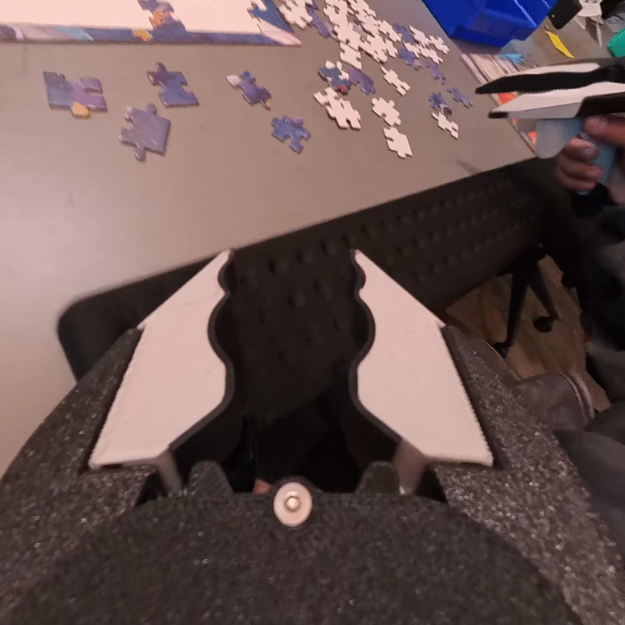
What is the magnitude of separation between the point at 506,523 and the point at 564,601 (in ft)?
0.034

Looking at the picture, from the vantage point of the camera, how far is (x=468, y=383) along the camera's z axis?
7.9 centimetres

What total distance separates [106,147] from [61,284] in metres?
0.094

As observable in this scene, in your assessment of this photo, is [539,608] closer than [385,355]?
Yes

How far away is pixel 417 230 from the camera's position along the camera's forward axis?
27.6 cm

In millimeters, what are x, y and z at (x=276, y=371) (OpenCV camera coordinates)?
(-19, 30, 178)

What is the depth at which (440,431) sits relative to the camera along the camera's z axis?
70mm

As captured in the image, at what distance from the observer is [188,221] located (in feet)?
0.677

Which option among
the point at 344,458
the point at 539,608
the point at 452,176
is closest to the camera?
the point at 539,608

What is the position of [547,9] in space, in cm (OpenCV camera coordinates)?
(40.1, -51.9, 55.3)

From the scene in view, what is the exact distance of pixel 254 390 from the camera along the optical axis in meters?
0.170

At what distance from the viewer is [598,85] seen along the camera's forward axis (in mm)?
281

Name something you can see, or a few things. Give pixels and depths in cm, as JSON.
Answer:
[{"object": "puzzle tray", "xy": [78, 33], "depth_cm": 21.1}]

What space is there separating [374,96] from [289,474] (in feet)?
1.231

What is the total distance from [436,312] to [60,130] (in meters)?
0.273

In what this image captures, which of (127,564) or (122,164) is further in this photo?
(122,164)

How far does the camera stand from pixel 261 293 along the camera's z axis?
0.190 metres

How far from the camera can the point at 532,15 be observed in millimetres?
569
